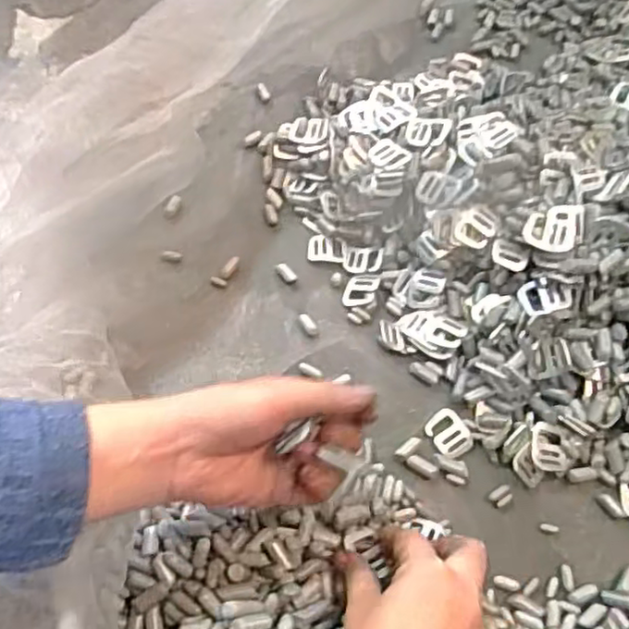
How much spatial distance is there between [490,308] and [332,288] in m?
0.12

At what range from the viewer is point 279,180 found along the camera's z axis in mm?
571

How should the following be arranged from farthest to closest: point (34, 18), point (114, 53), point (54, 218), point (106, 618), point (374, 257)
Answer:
point (34, 18) → point (374, 257) → point (114, 53) → point (54, 218) → point (106, 618)

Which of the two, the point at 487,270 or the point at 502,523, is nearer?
the point at 502,523

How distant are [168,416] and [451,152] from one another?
12.21 inches

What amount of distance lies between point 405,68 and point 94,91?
301mm

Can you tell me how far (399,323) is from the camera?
50.2cm

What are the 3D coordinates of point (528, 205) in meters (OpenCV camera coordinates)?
(0.150, -0.076, 0.464)

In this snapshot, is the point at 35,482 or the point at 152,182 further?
the point at 152,182

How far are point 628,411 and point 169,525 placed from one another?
0.31 m

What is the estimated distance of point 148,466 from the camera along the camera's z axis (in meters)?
0.33

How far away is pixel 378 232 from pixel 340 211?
0.04 m

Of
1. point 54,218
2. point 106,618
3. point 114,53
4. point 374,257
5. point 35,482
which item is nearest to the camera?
point 35,482

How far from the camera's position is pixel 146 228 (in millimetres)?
546

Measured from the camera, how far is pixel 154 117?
1.546ft

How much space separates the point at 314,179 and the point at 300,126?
0.173ft

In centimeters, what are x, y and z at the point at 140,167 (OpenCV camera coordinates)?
(-12.0, -10.0, 46.2)

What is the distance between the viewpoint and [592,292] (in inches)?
17.66

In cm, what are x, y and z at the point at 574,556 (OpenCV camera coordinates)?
(17.3, 16.0, 42.7)

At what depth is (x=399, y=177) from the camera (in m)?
0.52

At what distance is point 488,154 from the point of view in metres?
0.50

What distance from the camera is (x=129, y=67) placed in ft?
1.56

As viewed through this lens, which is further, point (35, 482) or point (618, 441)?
point (618, 441)
